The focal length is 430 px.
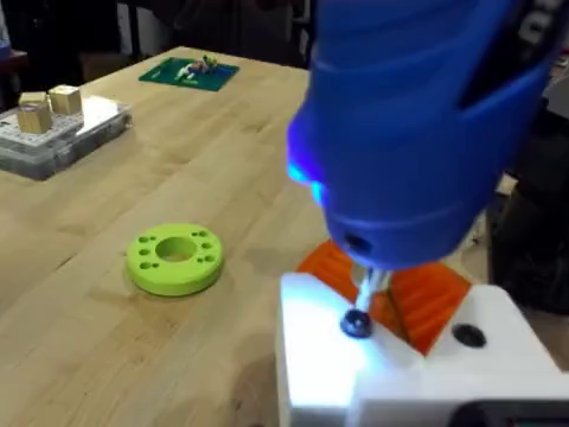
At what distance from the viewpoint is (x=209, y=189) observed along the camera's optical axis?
0.53 meters

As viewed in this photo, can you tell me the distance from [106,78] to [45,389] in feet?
2.23

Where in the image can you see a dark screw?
(356,323)

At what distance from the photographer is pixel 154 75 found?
0.87 m

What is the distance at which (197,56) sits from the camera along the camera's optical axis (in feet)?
3.31

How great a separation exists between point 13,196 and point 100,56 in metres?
1.96

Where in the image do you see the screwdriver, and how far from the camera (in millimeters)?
[420, 119], 76 millimeters

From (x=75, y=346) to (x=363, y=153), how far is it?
0.32 meters

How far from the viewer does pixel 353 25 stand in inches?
2.90

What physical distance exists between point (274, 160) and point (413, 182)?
53.0 centimetres

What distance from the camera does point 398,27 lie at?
71mm

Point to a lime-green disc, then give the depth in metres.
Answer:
[176,257], 0.412 metres

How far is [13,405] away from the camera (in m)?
0.28

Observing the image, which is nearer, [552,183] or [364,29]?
[364,29]

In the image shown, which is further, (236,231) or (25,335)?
(236,231)

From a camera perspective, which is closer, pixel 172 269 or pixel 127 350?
pixel 127 350

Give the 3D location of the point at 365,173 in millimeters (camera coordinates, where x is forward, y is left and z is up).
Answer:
(85, -16, 8)

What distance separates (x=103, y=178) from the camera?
526 mm

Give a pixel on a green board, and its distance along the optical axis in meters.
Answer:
(191,72), 0.892 meters

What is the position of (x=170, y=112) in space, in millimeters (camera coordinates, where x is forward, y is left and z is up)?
(719, 193, 171)

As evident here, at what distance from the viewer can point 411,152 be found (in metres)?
0.08
